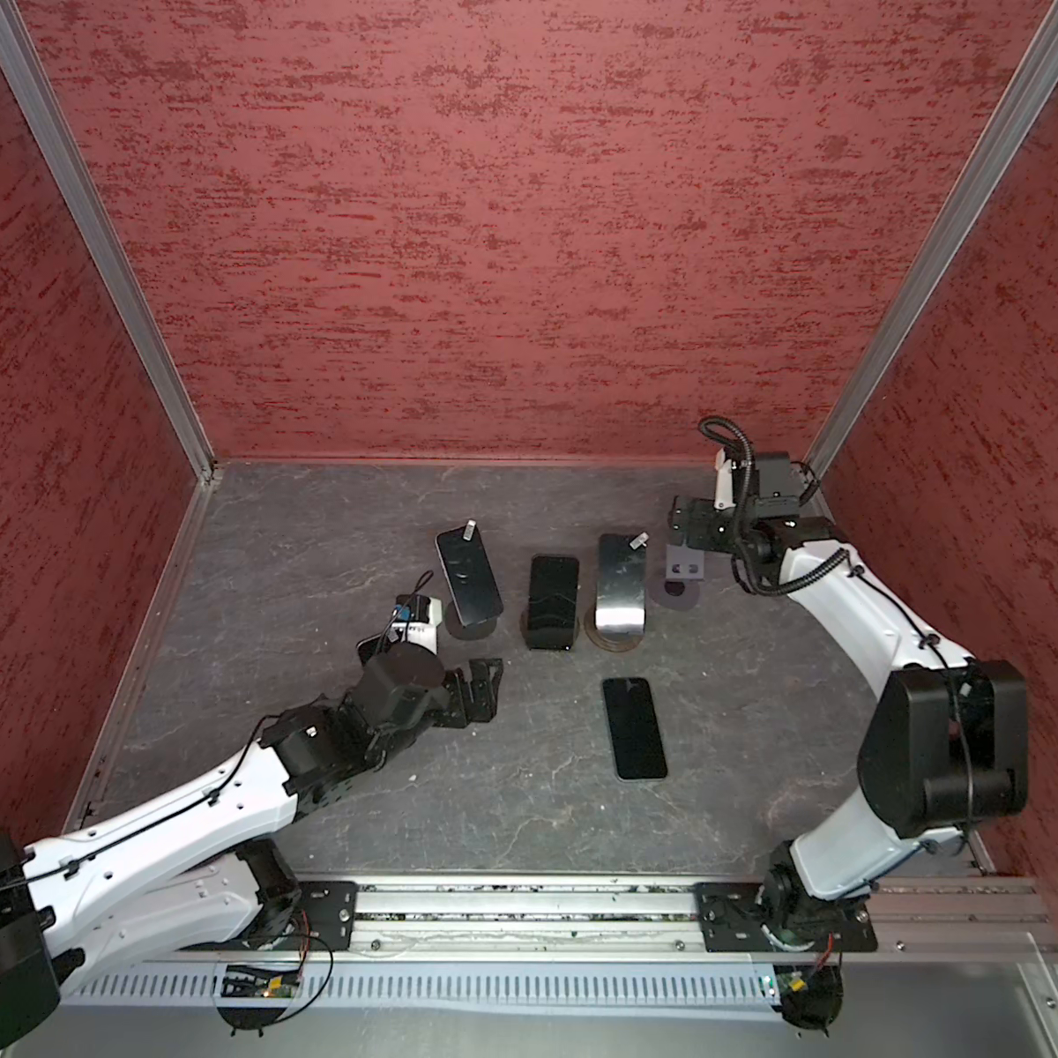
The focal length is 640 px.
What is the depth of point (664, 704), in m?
0.935
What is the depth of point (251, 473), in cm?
122.4
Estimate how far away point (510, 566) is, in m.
1.096
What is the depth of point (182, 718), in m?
0.914
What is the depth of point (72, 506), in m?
0.875
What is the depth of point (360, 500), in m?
1.176
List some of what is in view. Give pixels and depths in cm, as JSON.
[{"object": "white-edged black phone", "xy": [640, 754], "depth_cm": 87.3}, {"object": "grey round phone stand", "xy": [455, 624], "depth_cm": 95.3}, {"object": "wooden base metal stand", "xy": [617, 638], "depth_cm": 98.6}, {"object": "black phone on wooden stand", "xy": [553, 592], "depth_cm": 94.4}, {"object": "purple phone on stand", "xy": [467, 566], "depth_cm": 96.2}]
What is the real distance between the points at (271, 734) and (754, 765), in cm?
66.5
